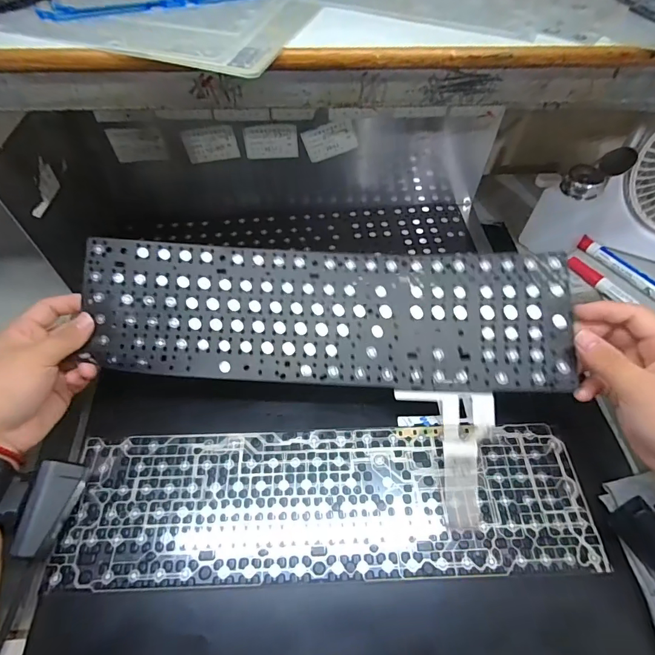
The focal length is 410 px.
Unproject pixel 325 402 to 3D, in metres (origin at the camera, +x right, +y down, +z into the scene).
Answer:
(-0.001, 0.073, 0.387)

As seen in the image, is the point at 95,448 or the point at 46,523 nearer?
the point at 46,523

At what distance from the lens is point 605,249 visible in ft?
1.642

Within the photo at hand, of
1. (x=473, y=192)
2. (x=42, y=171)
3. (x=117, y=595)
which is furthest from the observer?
(x=473, y=192)

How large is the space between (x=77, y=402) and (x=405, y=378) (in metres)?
0.304

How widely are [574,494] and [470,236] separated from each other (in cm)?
32.2

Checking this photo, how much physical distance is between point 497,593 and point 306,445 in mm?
183

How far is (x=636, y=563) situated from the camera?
11.78 inches

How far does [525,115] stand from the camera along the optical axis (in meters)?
0.606

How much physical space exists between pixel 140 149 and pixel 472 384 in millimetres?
449

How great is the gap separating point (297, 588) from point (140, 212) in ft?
1.565

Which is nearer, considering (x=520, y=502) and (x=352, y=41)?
(x=352, y=41)

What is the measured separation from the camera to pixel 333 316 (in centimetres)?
37.0

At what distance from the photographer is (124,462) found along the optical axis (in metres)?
0.353

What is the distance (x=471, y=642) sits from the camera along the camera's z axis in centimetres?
27.4

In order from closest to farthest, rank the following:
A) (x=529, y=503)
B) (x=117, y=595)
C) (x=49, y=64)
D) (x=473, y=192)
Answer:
(x=49, y=64), (x=117, y=595), (x=529, y=503), (x=473, y=192)

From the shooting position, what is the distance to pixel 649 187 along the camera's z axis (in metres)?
0.476

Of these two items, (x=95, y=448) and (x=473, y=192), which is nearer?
(x=95, y=448)

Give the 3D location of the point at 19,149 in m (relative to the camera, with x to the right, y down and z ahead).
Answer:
(-0.263, -0.152, 0.359)

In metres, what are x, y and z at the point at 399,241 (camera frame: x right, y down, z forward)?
(0.092, -0.108, 0.520)

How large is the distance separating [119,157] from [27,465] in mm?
348

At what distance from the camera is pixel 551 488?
0.339m

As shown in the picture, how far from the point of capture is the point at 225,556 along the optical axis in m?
0.306
